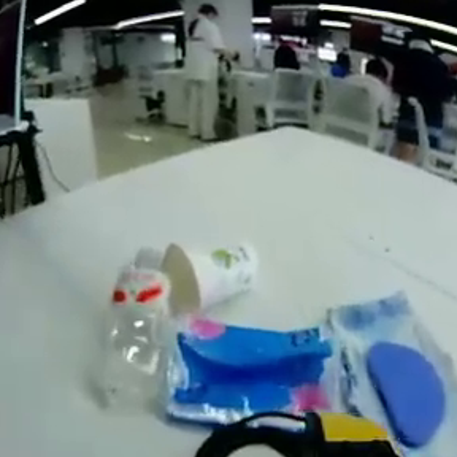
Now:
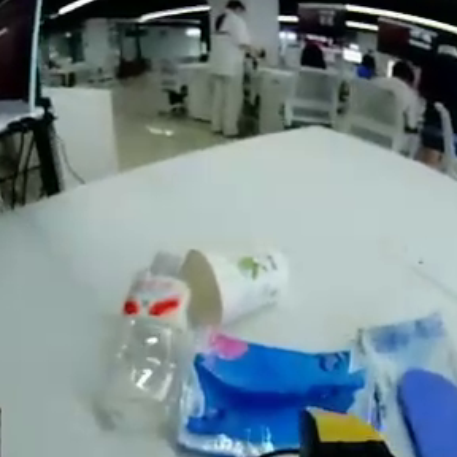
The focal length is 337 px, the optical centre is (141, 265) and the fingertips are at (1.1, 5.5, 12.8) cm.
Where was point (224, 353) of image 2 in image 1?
[203, 334]
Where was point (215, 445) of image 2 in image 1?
[200, 413]
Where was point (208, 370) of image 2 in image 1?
[191, 347]
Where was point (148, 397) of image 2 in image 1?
[140, 372]
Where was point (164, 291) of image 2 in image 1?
[148, 281]
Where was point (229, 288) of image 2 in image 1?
[205, 277]
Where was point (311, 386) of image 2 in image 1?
[284, 358]
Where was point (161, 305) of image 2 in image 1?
[146, 293]
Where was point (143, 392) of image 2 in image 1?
[136, 368]
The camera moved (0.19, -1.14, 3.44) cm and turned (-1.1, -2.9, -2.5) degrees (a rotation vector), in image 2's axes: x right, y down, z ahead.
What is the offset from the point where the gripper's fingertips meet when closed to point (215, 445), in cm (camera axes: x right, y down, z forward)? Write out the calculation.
Match in image 1: (200, 413)
Lens distortion: too large to triangulate
Depth by eye ≈ 19.5 cm
Right of the camera ≈ 4.8 cm
Down from the camera ≈ 11.8 cm
Offset = (right, down, depth) - fingertips = (4.8, 11.8, 19.5) - (1.1, 5.5, 12.8) = (3.7, 6.3, 6.7) cm
Between the fingers? no
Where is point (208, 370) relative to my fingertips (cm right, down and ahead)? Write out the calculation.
Match in image 1: (191, 347)
Lens distortion: too large to triangulate
Depth by eye ≈ 21.9 cm
Right of the camera ≈ 4.6 cm
Down from the camera ≈ 7.2 cm
Offset = (right, down, depth) - fingertips = (4.6, 7.2, 21.9) - (1.1, 5.5, 12.8) = (3.5, 1.7, 9.1) cm
Between the fingers? no
